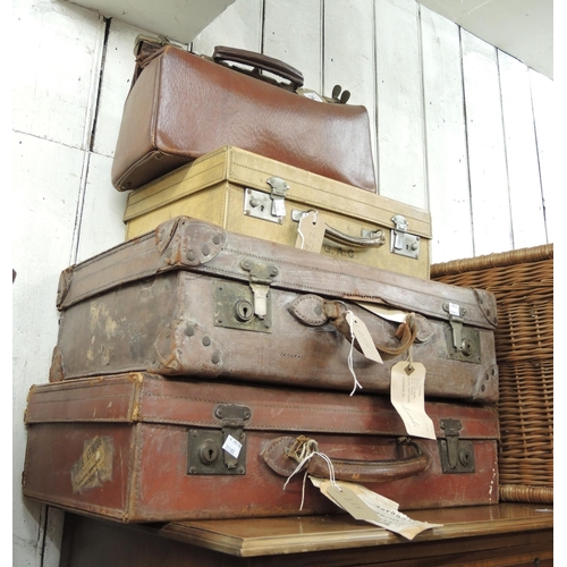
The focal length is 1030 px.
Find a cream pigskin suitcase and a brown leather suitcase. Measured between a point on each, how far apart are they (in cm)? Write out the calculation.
Cream pigskin suitcase: pixel (282, 210), depth ~ 153.5 cm
Brown leather suitcase: pixel (206, 479), depth ~ 129.7 cm
Difference across the image ~ 36.7 cm
Depth difference = 153.5 - 129.7 = 23.8 cm
Distance = sqrt(difference across the image**2 + depth difference**2) = sqrt(36.7**2 + 23.8**2) = 43.7 cm
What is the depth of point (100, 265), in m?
1.503
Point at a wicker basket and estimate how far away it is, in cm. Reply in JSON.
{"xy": [519, 362], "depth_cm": 167.4}
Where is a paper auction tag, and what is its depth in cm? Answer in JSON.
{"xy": [372, 508], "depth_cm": 129.7}
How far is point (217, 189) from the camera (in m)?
1.499
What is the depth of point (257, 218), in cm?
150.7
